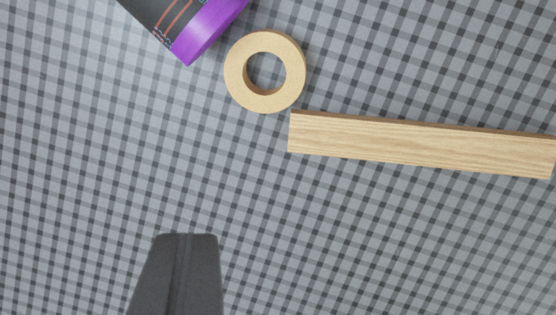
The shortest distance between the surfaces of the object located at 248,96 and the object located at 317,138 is 0.6 cm.
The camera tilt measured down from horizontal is 68°.
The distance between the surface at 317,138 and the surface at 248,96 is 6.1 cm.
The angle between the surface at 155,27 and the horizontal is 42°.
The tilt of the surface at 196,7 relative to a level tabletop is 15°.
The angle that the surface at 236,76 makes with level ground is 0°.
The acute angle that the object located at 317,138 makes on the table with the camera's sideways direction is 5°.
